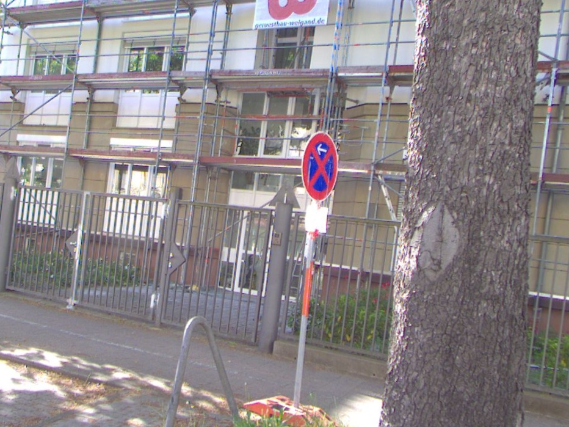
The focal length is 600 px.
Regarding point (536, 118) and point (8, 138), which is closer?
point (536, 118)

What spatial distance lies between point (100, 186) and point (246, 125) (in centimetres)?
457

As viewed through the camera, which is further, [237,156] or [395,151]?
[237,156]

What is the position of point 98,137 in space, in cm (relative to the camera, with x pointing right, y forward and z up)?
(-544, 1719, 216)

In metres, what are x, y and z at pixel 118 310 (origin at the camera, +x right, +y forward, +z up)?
(-2.94, 10.31, -1.65)

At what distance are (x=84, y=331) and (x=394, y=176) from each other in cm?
761

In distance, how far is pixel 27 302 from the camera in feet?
32.7

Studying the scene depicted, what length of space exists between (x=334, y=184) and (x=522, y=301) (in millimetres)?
2517

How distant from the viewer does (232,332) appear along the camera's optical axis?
9602mm

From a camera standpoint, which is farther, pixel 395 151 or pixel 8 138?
pixel 8 138

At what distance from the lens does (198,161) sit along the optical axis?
14.6 metres

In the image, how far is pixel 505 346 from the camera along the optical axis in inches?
132

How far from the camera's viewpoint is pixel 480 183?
3.37m

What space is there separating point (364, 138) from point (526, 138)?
1102cm

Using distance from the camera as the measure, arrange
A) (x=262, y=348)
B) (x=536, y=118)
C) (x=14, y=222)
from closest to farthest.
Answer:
1. (x=536, y=118)
2. (x=262, y=348)
3. (x=14, y=222)

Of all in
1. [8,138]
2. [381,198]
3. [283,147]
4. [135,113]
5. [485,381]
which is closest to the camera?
[485,381]

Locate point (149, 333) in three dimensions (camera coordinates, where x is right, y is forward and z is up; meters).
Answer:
(-2.04, 8.85, -1.73)

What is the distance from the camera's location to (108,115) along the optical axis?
17.1 m

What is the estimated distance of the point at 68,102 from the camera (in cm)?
1802

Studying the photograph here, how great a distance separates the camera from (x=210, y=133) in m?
16.0

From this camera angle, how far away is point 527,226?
3439 millimetres

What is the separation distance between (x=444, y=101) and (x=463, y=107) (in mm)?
99

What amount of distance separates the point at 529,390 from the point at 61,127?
16.7 m
